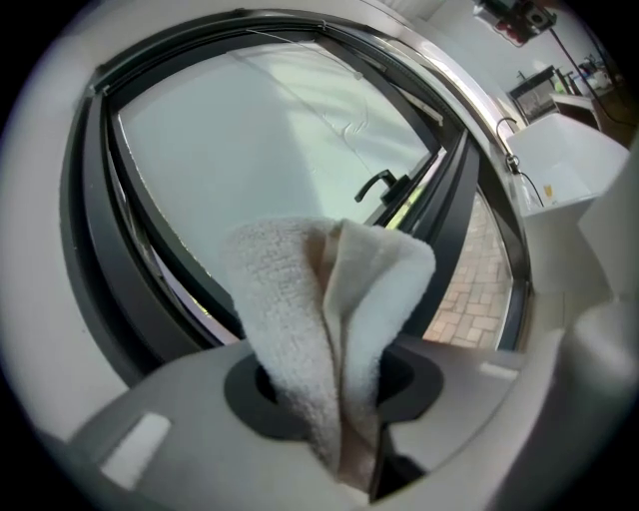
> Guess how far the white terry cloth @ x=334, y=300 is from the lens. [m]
about 0.074 metres
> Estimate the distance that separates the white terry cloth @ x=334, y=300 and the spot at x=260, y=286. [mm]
about 37 millimetres
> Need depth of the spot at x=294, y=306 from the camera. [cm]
about 6.3 centimetres
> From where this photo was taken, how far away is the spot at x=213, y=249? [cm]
about 18.6 centimetres
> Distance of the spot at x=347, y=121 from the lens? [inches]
about 12.4 inches
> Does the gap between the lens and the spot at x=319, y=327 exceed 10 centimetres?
no
